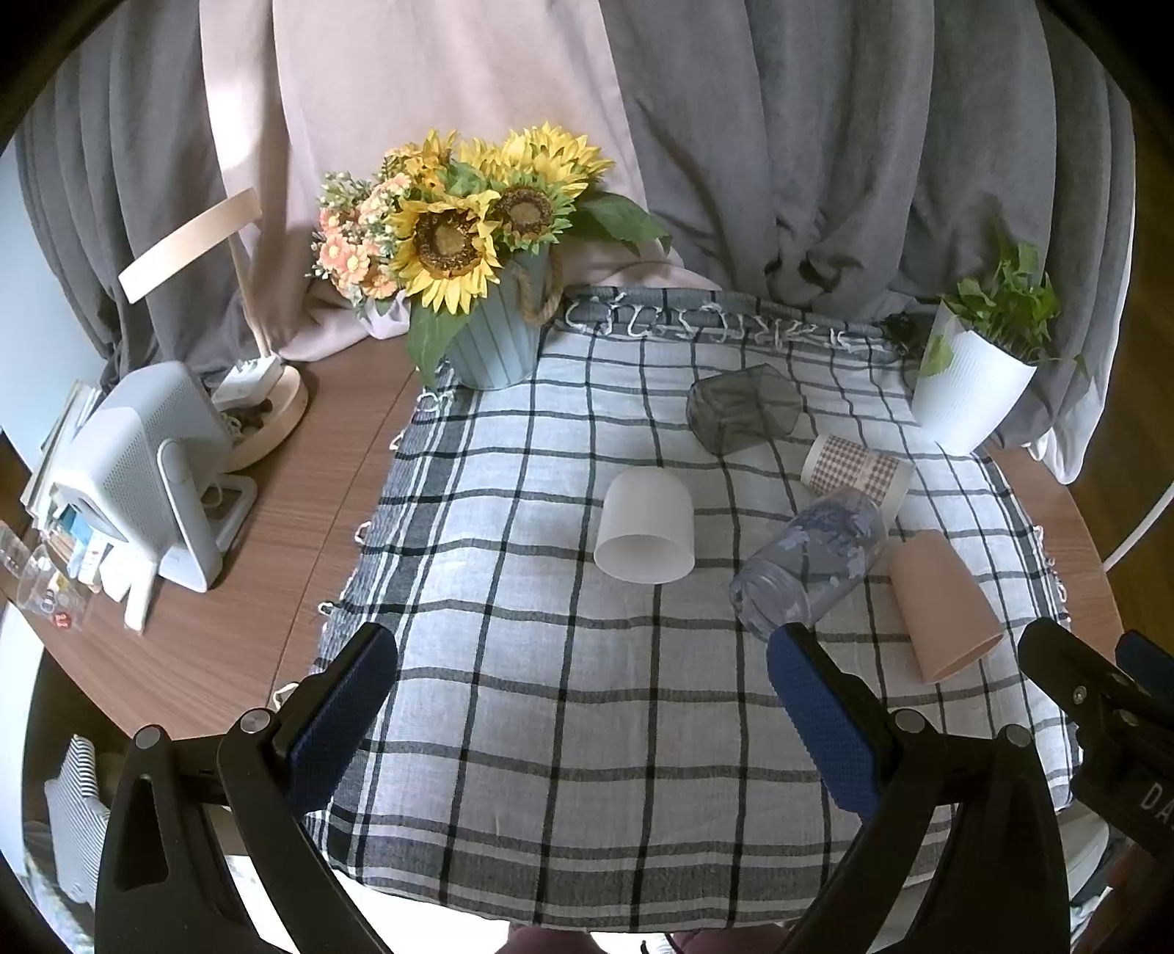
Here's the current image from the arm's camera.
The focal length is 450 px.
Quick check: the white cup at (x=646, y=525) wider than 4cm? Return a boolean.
true
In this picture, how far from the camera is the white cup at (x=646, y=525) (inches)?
11.1
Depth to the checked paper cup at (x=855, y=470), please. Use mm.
321
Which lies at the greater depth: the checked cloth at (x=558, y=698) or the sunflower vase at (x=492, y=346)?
sunflower vase
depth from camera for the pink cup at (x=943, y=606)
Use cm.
23.7
